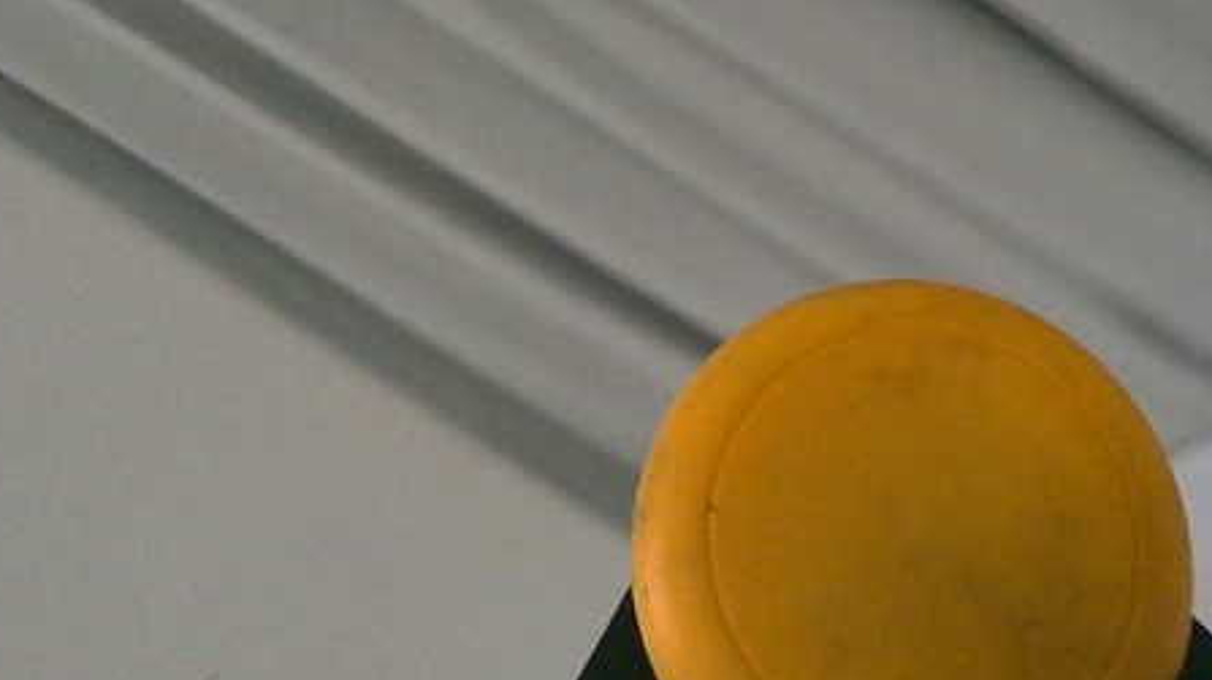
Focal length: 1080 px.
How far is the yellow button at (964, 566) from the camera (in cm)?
7.0
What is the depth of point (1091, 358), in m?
0.075
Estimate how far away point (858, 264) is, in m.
0.585
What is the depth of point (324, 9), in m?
0.587
